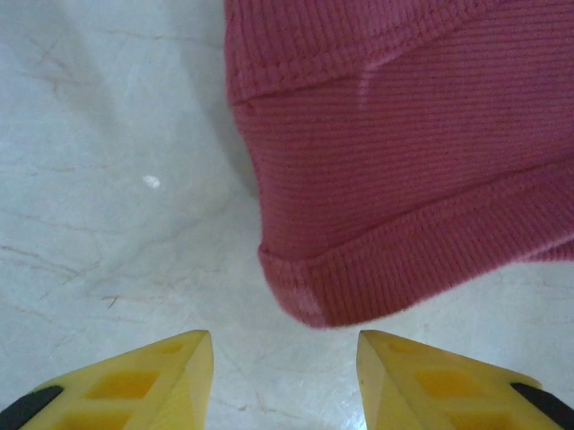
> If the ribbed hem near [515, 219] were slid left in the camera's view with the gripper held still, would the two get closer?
yes
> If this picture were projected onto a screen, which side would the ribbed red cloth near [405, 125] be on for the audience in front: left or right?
right
